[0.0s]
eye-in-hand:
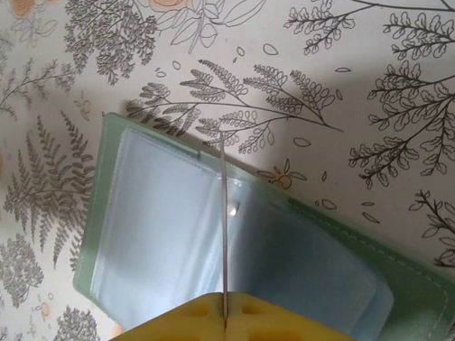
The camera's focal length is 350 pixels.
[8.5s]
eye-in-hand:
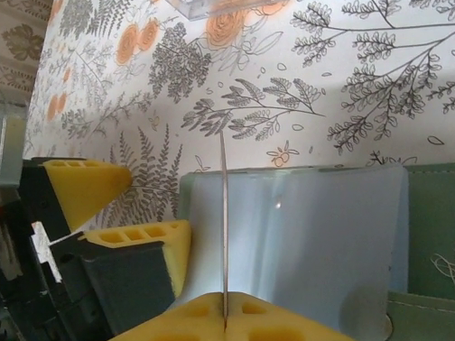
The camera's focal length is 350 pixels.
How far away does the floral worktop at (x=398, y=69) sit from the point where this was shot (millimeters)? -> 140 millimeters.
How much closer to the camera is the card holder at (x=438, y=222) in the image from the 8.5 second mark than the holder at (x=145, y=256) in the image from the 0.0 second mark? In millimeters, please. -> 54 millimeters.
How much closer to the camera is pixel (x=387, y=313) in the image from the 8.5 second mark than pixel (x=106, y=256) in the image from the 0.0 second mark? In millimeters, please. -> 78 millimeters.
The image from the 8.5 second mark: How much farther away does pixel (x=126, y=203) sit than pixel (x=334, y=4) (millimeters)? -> 112 millimeters.
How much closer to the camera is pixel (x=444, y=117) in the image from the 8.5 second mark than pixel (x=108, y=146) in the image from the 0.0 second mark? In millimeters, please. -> 63 millimeters.
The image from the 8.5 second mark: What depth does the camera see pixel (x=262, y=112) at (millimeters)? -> 189 millimeters.
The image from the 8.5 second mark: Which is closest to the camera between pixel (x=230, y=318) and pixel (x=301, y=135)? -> Pixel (x=230, y=318).
